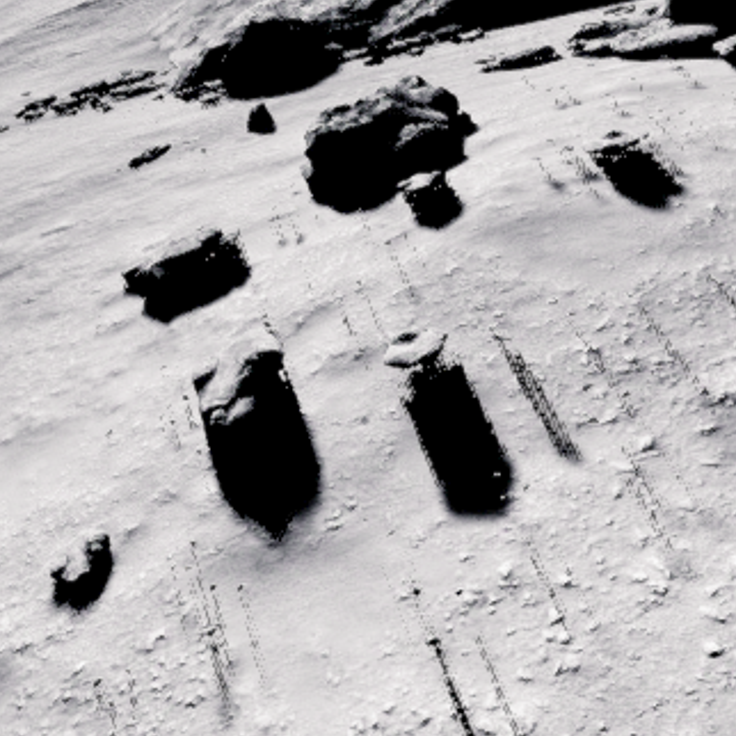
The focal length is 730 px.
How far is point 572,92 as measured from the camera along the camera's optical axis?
10.9 m

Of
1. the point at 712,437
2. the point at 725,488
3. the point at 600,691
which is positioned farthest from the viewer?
the point at 712,437

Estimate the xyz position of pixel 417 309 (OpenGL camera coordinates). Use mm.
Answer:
(426, 574, -6829)

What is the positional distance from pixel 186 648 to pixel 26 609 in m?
1.74

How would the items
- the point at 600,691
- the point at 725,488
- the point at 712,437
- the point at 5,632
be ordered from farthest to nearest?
the point at 5,632, the point at 712,437, the point at 725,488, the point at 600,691

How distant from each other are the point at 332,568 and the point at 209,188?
9277mm

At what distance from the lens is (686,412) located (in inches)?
205

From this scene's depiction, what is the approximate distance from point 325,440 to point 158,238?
686cm

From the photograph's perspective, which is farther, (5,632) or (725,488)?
(5,632)

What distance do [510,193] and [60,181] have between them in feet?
42.9

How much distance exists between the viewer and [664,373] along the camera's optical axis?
561 cm

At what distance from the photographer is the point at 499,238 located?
24.0 feet

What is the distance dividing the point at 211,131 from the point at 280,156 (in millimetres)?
4555

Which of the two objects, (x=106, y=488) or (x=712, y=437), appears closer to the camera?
(x=712, y=437)

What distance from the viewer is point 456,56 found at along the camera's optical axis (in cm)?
1777

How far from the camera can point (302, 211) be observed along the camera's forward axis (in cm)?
979

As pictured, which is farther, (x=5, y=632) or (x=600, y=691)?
(x=5, y=632)

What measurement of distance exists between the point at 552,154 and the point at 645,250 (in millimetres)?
2396

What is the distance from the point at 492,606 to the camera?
4402mm

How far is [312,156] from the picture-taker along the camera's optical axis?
9886 mm

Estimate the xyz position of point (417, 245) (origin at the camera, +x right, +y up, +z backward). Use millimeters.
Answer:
(489, 1328, -7718)

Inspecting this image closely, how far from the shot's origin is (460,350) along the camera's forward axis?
6.30 m

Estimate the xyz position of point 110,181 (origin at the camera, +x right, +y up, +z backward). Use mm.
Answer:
(-5765, 4194, -15533)
